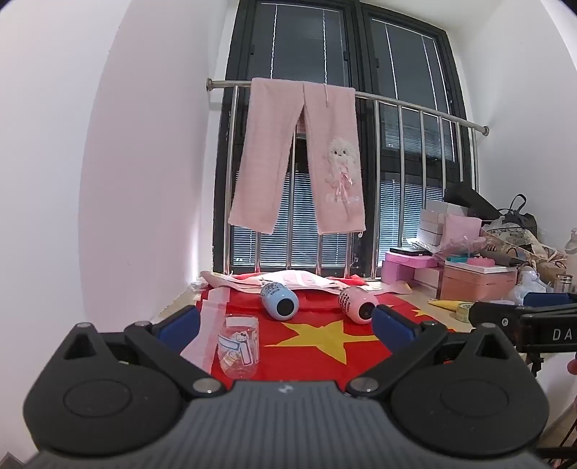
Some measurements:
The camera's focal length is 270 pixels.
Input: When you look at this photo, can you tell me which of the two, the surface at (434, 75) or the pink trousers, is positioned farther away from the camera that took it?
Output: the surface at (434, 75)
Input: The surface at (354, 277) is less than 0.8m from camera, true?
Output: no
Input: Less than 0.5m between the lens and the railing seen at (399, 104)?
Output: no
